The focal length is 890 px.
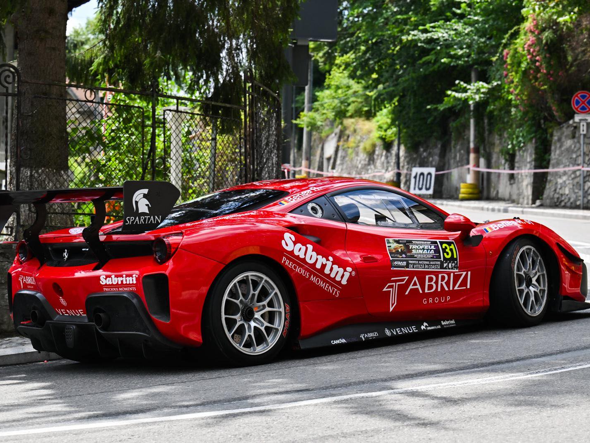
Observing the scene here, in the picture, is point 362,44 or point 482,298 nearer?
point 482,298

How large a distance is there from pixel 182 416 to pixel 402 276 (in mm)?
2545

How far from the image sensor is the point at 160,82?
13.8 m

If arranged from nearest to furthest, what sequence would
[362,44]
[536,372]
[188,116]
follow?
[536,372] < [188,116] < [362,44]

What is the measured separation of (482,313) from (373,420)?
3.13 metres

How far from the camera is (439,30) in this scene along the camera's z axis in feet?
106

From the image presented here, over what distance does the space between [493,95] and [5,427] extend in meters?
27.8

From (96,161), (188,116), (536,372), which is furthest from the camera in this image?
(188,116)

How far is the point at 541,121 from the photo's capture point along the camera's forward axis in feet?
92.5

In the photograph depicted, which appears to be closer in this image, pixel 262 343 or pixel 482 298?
pixel 262 343

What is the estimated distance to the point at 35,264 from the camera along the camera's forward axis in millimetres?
6189

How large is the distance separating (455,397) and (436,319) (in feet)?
7.19

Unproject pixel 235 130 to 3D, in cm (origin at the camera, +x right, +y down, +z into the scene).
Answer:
(-74, -114, 1113)

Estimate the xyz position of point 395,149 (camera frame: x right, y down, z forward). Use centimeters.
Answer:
(494, -352, 4352)

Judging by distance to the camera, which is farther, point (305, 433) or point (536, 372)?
point (536, 372)

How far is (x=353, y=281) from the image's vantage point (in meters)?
6.24

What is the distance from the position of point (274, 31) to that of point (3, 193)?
599 cm

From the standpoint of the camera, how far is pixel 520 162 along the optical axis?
29446 mm

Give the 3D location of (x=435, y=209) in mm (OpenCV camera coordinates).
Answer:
(1132, -99, 7153)

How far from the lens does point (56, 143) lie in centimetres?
917

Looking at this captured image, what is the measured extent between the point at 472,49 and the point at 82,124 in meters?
21.3

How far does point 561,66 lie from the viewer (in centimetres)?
2546

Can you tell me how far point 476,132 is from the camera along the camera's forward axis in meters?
34.3
